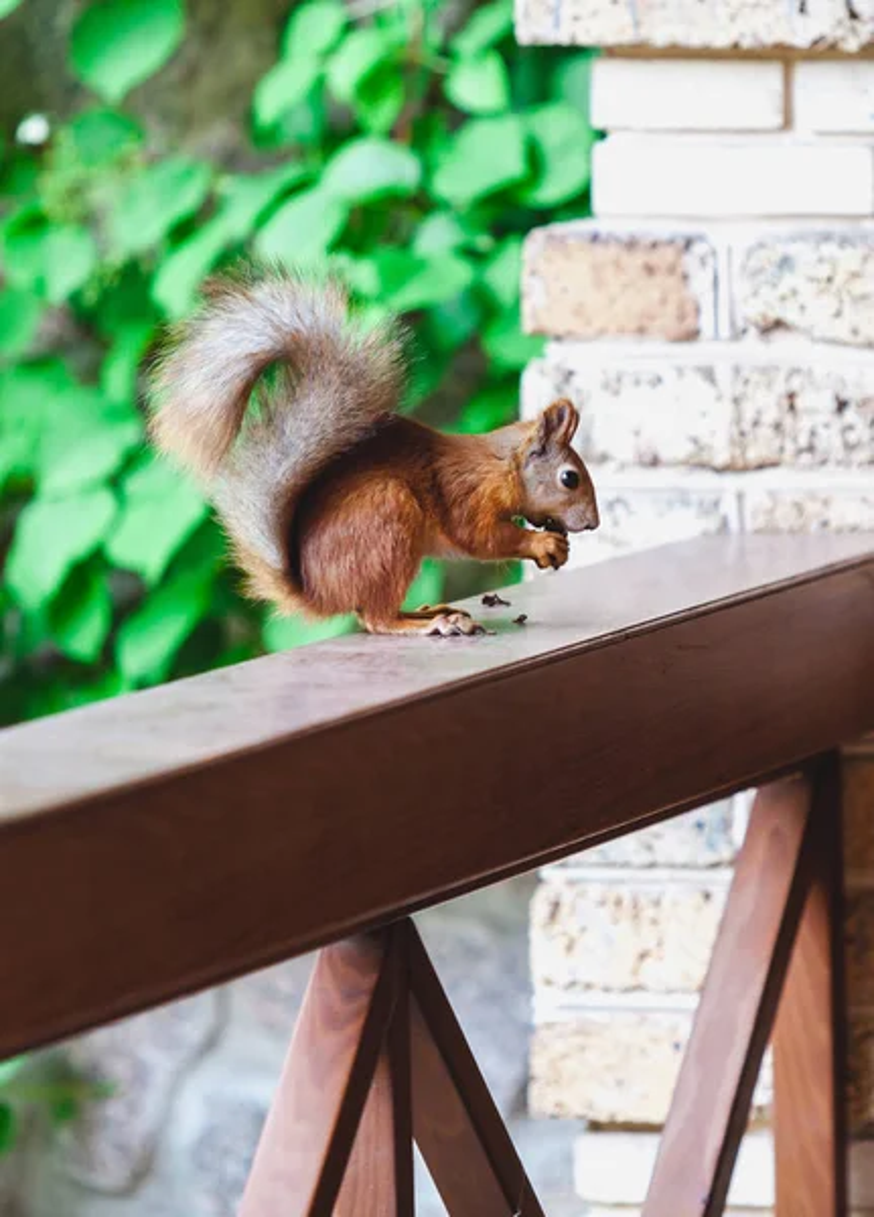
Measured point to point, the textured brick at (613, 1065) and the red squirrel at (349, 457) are 530 millimetres apart.
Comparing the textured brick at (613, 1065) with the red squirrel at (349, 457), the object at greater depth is the textured brick.
